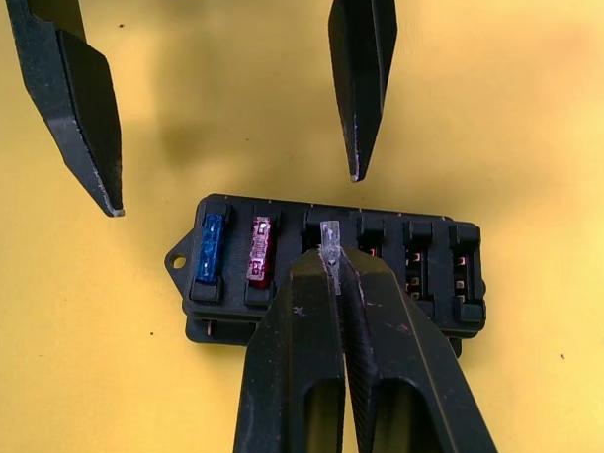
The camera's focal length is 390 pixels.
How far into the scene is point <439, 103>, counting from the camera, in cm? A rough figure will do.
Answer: 17 cm
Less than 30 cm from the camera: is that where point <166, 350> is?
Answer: Yes
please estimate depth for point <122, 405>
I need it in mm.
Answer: 126 mm
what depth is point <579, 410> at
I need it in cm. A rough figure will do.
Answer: 14 cm
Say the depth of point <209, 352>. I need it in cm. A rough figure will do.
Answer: 13 cm
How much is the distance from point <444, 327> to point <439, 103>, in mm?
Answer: 99 mm
